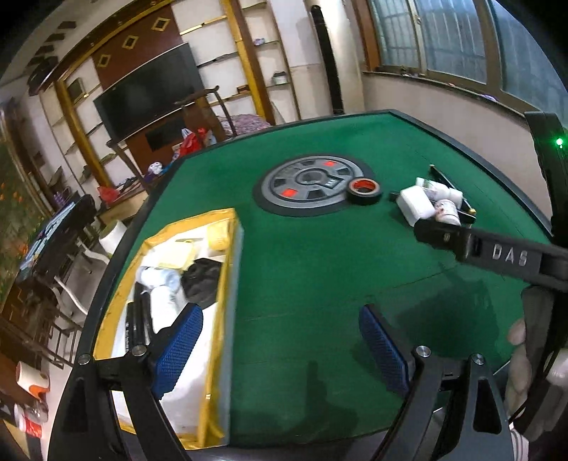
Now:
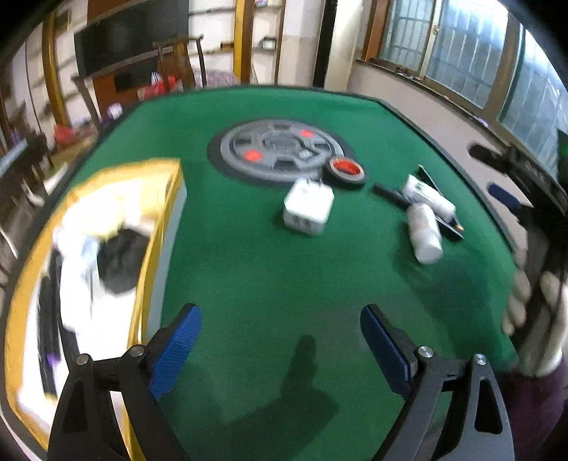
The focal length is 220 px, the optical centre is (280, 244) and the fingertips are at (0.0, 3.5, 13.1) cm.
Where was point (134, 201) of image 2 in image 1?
[203, 241]
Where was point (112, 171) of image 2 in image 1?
[179, 223]
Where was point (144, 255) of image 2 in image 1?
[218, 278]
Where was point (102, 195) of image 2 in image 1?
[174, 241]
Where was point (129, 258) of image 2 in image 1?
[207, 281]
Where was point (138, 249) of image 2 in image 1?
[214, 274]
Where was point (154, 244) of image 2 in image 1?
[226, 267]
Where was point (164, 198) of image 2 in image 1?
[228, 235]
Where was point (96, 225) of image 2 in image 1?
[174, 262]
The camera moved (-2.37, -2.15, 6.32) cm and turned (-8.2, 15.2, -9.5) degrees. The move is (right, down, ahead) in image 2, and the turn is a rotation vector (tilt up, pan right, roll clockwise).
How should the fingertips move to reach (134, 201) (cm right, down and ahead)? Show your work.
Match in image 1: (203, 241)
Lens distortion: too large to triangulate
Depth ~ 20.3 cm
Right of the camera ~ -16.4 cm
Down from the camera ~ -4.8 cm
Offset = (right, down, depth) - fingertips = (-16.4, -4.8, 20.3) - (0.0, 3.5, 13.1) = (-16.4, -8.3, 7.2) cm
Is that point where the fingertips would close? no
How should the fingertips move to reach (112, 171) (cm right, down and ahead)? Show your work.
Match in image 1: (179, 223)
Lens distortion: too large to triangulate
Depth ~ 19.2 cm
Right of the camera ~ -20.0 cm
Down from the camera ~ -8.7 cm
Offset = (right, down, depth) - fingertips = (-20.0, -8.7, 19.2) - (0.0, 3.5, 13.1) = (-20.0, -12.2, 6.1) cm
Is that point where the fingertips would close? no
